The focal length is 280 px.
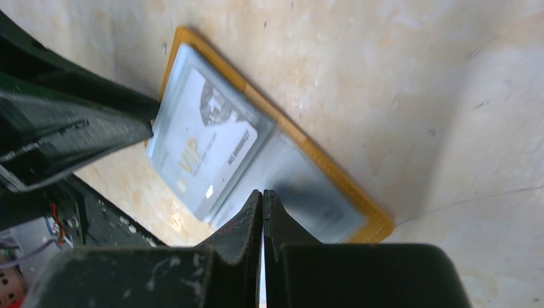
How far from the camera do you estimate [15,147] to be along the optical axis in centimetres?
15.5

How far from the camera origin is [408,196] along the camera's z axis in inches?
4.64

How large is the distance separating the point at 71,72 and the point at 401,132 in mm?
194

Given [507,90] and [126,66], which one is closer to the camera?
[507,90]

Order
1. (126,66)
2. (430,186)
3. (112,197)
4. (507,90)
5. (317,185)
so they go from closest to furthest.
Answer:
1. (507,90)
2. (430,186)
3. (317,185)
4. (126,66)
5. (112,197)

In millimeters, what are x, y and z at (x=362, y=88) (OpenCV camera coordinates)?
(38, -29, 118)

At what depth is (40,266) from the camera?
1.759 feet

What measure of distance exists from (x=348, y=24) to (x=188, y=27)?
0.326 ft

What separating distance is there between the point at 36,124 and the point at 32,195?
26.4 centimetres

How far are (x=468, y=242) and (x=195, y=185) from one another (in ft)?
0.482

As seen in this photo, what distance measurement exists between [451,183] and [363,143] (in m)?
0.038

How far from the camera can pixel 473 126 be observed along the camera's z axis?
0.099 meters

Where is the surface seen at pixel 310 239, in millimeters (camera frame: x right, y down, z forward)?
(11, 25, 83)

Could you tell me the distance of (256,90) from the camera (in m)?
0.148

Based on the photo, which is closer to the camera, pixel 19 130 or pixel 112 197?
pixel 19 130

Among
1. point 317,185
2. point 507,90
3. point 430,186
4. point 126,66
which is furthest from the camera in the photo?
point 126,66

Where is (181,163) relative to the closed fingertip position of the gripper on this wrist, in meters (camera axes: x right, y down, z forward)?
(-0.055, -0.015, 0.033)

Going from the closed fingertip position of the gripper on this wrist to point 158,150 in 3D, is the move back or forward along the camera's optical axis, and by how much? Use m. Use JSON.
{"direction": "forward", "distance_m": 0.046}

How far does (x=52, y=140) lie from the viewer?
0.531 feet

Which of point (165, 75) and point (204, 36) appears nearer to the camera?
point (204, 36)

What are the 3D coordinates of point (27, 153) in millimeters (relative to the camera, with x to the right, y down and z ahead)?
(-144, -2, 161)

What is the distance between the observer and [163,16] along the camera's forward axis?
17.6cm

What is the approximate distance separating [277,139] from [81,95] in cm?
13.7

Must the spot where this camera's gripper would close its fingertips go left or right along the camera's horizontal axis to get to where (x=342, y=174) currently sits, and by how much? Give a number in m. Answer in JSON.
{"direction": "right", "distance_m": 0.037}

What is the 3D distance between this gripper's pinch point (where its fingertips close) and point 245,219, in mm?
50

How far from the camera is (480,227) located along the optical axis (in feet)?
0.346

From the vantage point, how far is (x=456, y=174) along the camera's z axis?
0.106m
